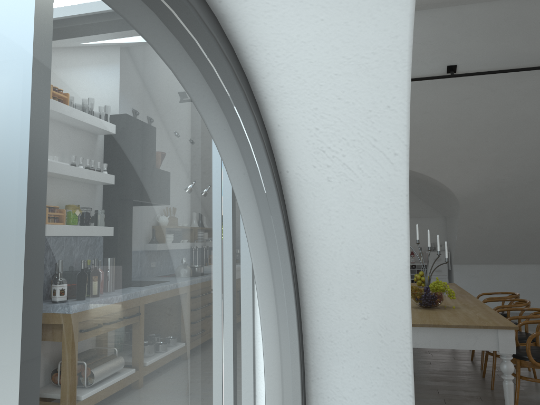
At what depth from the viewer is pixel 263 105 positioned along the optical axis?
0.83 metres

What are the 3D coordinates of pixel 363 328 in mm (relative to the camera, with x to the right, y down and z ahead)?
(223, 334, 1114)

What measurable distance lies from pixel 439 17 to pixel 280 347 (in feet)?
30.2

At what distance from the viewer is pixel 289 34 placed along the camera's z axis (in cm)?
66

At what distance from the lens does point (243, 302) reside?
14384 millimetres

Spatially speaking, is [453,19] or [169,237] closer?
[453,19]

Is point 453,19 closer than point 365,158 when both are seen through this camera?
No

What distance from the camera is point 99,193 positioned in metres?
33.6

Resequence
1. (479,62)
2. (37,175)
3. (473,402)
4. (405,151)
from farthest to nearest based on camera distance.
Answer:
(37,175)
(479,62)
(473,402)
(405,151)

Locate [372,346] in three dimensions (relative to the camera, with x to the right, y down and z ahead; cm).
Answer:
(24, 38, 112)

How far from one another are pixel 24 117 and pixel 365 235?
1719 cm

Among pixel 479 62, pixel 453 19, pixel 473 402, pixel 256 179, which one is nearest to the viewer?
pixel 473 402

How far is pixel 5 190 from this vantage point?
618 inches

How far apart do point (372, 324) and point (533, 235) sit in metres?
8.46

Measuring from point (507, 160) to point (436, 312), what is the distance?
156 inches

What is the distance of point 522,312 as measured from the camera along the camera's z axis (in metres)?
5.13

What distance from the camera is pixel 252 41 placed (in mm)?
686

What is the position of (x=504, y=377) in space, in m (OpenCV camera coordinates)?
(1.74, 1.40, 3.46)

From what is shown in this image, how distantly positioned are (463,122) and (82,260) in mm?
31108

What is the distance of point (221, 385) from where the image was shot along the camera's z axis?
25506mm

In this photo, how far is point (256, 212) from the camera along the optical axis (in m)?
14.2

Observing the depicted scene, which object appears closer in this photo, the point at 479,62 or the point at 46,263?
the point at 479,62

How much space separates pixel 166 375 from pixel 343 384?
103 ft
